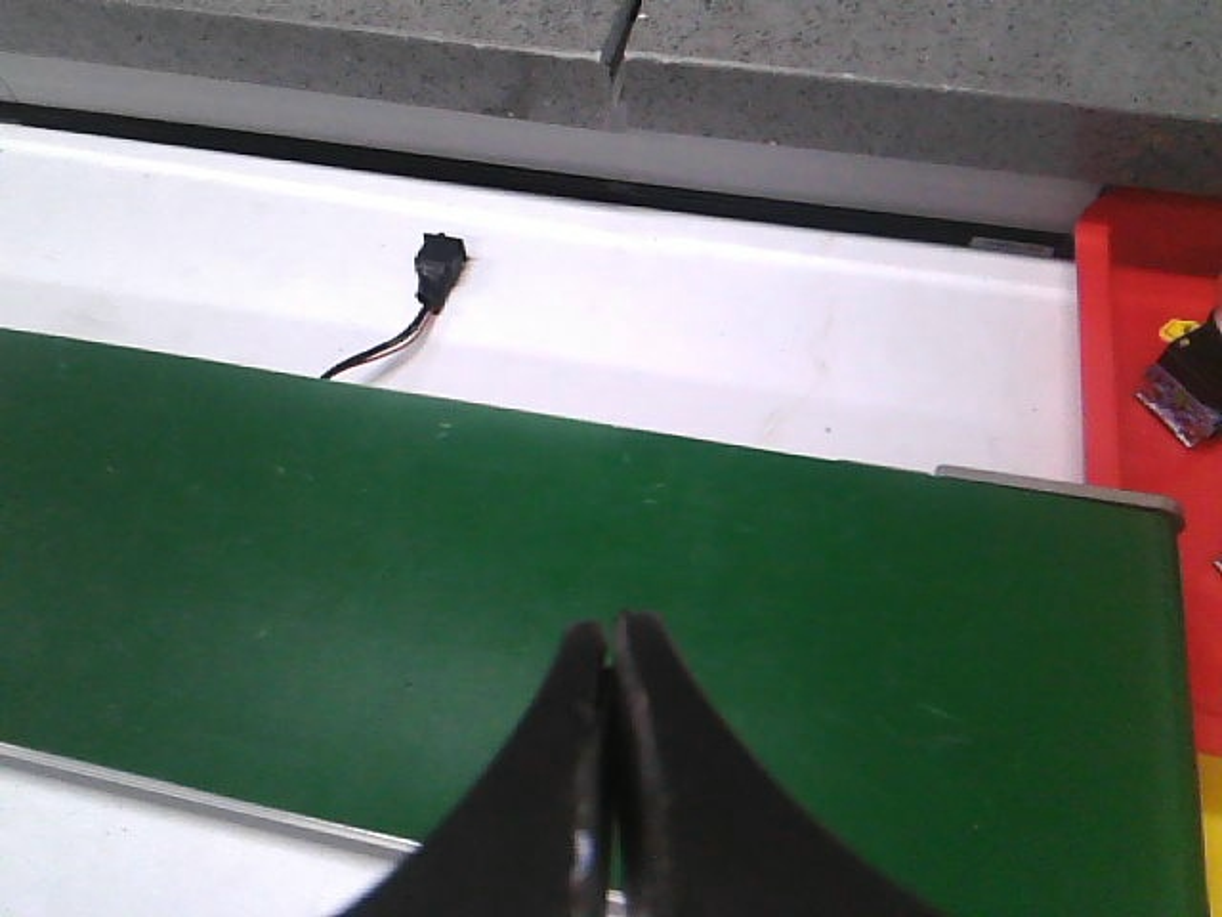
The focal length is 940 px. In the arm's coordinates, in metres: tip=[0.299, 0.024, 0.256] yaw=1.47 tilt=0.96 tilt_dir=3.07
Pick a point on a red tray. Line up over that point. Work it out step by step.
Red tray: pixel (1146, 308)
Going straight down, the gripper lands at: (657, 913)
Error right in the image ≈ 0.231 m
Error up in the image ≈ 0.252 m
Image right, in the arm's axes = (cos(yaw), sin(yaw)) = (cos(1.47), sin(1.47)) = (0.101, 0.995)
Image up, in the arm's axes = (-sin(yaw), cos(yaw)) = (-0.995, 0.101)
Move = error right × image right + error up × image up = 0.231 × (0.101, 0.995) + 0.252 × (-0.995, 0.101) = (-0.227, 0.255) m
New position = tip + move = (0.299, 0.024) + (-0.227, 0.255) = (0.072, 0.279) m
Distance to move = √((-0.227)² + 0.255²) = 0.341 m
Lined up already (within 0.02 m)? 0.341 ≥ 0.02, so no
